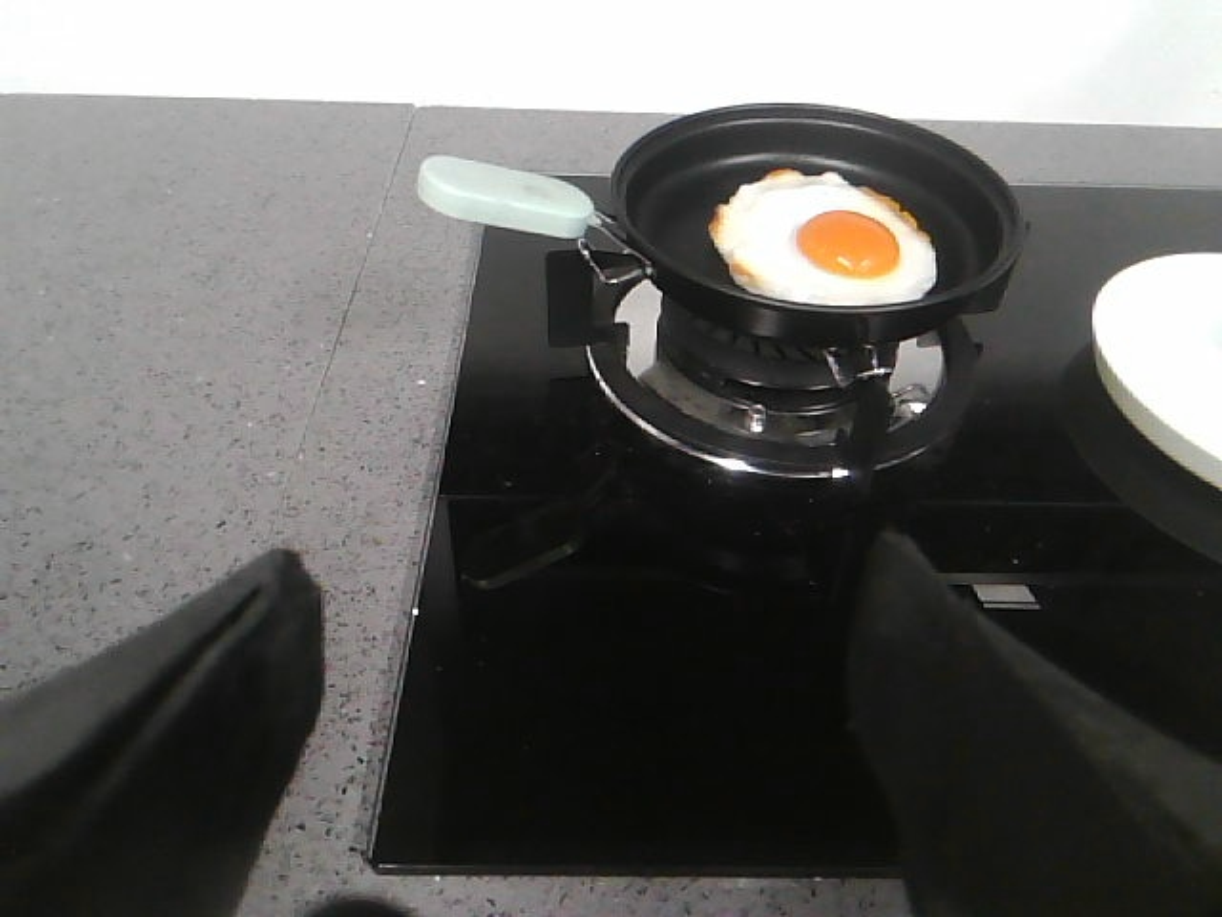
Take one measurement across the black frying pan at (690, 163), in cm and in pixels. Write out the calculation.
Physical size ≈ 20.7 cm
Edges: (489, 224), (1022, 224)
Size in pixels = 1022 - 489 = 533 px
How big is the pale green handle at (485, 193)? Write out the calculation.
Physical size ≈ 6.3 cm
Edges: (419, 180), (593, 215)
Size in pixels = √((593 - 419)² + (215 - 180)²) = 177 px
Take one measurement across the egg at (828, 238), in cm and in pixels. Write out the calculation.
Physical size ≈ 9.1 cm
Edges: (709, 229), (931, 246)
Size in pixels = √((931 - 709)² + (246 - 229)²) = 223 px
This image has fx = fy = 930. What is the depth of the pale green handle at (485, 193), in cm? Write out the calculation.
Distance = focal length × physical size / size in pixels = 930 × 6.3 / 177 = 33.1 cm
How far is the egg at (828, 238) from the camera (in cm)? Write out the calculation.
Distance = focal length × physical size / size in pixels = 930 × 9.1 / 223 = 38.0 cm
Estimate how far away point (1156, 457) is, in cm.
39.7
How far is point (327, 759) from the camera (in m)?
0.291
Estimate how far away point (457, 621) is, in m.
0.327
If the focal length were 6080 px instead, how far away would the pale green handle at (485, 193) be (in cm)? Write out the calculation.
Distance = focal length × physical size / size in pixels = 6080 × 6.3 / 177 = 216.4 cm
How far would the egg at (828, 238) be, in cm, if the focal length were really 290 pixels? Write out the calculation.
Distance = focal length × physical size / size in pixels = 290 × 9.1 / 223 = 11.8 cm
